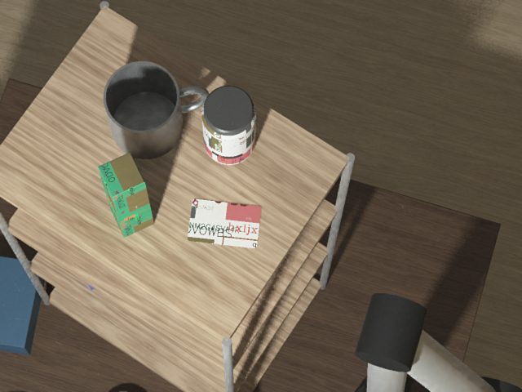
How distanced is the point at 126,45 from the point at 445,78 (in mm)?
1512

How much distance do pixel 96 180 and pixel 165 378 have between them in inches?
27.73

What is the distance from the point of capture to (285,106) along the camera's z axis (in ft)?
10.794

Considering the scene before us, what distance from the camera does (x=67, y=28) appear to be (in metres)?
3.337

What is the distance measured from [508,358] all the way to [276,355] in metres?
0.797

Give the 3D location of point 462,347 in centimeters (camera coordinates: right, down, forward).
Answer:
(34.0, 25.5, 252.7)

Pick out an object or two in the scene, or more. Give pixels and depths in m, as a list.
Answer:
- card (224,223): 1.851 m
- box (126,194): 1.693 m

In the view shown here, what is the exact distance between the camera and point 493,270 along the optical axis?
3.189 m

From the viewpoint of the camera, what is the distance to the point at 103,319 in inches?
99.11

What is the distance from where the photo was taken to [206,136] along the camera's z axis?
5.931ft

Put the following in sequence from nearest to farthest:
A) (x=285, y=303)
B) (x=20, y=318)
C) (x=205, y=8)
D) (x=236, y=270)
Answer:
1. (x=236, y=270)
2. (x=285, y=303)
3. (x=20, y=318)
4. (x=205, y=8)

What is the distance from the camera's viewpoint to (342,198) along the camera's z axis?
2.031 m

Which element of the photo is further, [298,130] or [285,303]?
[285,303]

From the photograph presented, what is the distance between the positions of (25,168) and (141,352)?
0.704 metres

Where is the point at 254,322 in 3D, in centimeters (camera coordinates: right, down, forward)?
(-0.8, 17.4, 205.1)

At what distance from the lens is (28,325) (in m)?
2.462

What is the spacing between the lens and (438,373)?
6.409 feet

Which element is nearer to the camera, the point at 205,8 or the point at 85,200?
the point at 85,200
